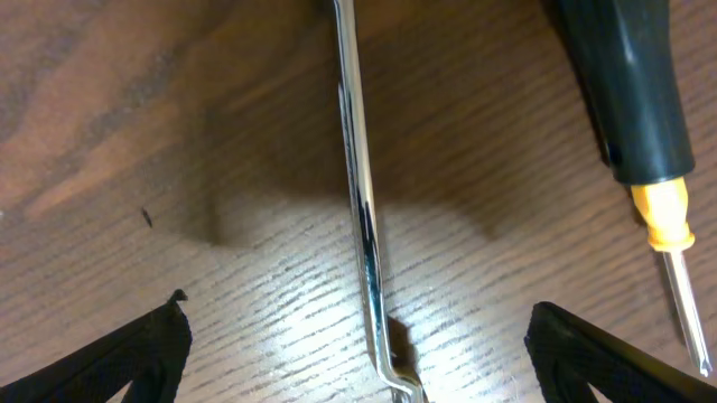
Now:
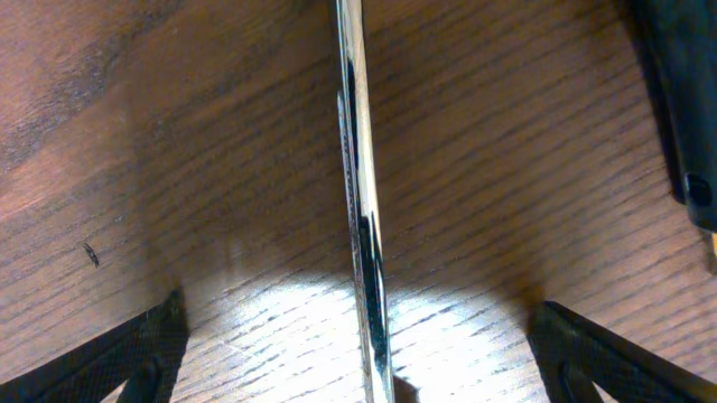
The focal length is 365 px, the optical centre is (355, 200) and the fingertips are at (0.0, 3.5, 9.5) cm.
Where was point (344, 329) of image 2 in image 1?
[347, 276]
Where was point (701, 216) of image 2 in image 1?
[619, 174]
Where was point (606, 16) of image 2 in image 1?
[540, 24]
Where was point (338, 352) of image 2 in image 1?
[343, 295]
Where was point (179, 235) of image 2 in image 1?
[216, 202]
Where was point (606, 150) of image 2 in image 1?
[549, 126]
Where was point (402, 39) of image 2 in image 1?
[386, 45]
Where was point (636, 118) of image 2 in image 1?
[570, 100]
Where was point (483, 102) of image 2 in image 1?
[450, 91]
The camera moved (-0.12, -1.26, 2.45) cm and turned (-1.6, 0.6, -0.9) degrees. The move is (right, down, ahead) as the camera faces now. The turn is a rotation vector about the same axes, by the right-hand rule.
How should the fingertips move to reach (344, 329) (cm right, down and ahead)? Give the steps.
Match in image 1: (347, 276)
Lens distortion: small
With the camera's turn undone = (347, 276) rotated by (1.6, -0.6, 0.9) degrees = (342, 265)
Disparity in y = 265 − 329 = -64 px
Pixels from centre = 265 − 200 = 65 px
Depth = (focal length × move down − pixels from centre × move ahead) ÷ disparity = (365 × (-1.26) − 65 × 2.45) ÷ (-64) = (-459.9 − 159.25) ÷ (-64) = -619.15 ÷ (-64) = 9.7 cm
Right of the camera = (x − centre x) × depth ÷ focal length = (344 − 355) × 9.7 ÷ 365 = -0.3 cm
Down from the camera = (y − centre y) × depth ÷ focal length = (329 − 200) × 9.7 ÷ 365 = 3.4 cm
Offset = (right, down, depth) − fingertips = (-0.3, 3.4, 9.7) − (0.0, 3.5, 9.5) = (-0.3, -0.1, 0.2) cm
Would closing now pinch that exact spot? yes
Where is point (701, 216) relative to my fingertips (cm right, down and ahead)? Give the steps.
Match in image 1: (619, 174)
Lens distortion: small
With the camera's turn undone = (619, 174) rotated by (1.6, -0.6, 0.9) degrees = (614, 168)
Disparity in x = 614 − 701 = -87 px
Pixels from centre = 614 − 355 = 259 px
Depth = (focal length × move right − pixels from centre × move ahead) ÷ disparity = (365 × (-0.12) − 259 × 2.45) ÷ (-87) = (-43.8 − 634.55) ÷ (-87) = -678.35 ÷ (-87) = 7.8 cm
Right of the camera = (x − centre x) × depth ÷ focal length = (701 − 355) × 7.8 ÷ 365 = 7.4 cm
Down from the camera = (y − centre y) × depth ÷ focal length = (216 − 200) × 7.8 ÷ 365 = 0.3 cm
Offset = (right, down, depth) − fingertips = (7.4, 0.3, 7.8) − (0.0, 3.5, 9.5) = (7.4, -3.2, -1.7) cm
Would closing now pinch that exact spot? no
